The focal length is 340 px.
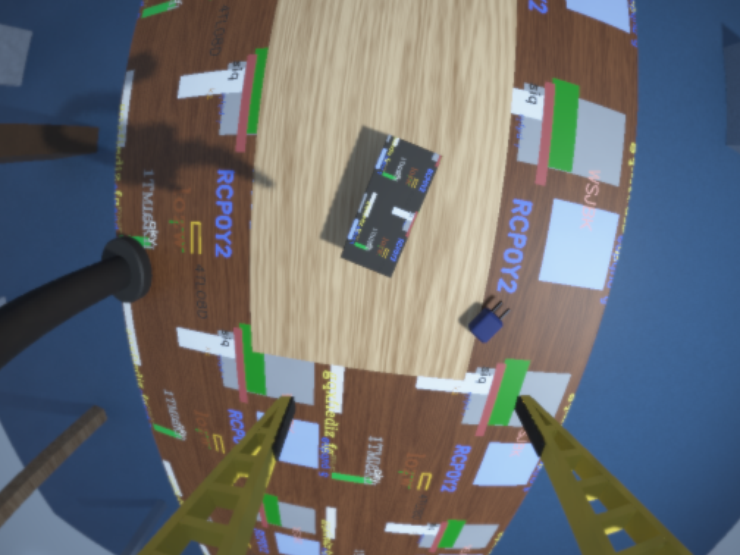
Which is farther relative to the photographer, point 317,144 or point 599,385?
point 599,385

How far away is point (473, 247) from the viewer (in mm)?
341

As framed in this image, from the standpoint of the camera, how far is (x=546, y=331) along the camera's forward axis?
0.356m

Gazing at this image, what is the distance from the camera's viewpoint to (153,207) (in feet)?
1.203

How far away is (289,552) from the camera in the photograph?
1.760 feet

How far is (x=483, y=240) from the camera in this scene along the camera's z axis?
1.108 ft

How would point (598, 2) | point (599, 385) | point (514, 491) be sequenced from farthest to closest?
point (599, 385) > point (514, 491) > point (598, 2)

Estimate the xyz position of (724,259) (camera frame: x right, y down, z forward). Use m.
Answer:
(1.649, -0.102, 0.985)

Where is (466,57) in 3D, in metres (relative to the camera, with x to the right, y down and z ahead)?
(0.095, -0.223, 0.289)

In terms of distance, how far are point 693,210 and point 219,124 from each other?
5.416 ft

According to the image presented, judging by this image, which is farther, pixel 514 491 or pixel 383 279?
pixel 514 491

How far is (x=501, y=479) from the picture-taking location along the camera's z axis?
0.423 m

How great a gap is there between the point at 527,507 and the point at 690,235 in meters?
1.596

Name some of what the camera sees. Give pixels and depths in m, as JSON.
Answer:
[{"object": "box", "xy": [391, 206], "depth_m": 0.303}, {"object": "plug", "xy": [486, 323], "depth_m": 0.341}]

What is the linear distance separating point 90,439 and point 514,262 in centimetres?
289.4

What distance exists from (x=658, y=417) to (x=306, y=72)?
2.040 meters

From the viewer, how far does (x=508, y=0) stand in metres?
0.263

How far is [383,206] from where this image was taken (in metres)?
0.304
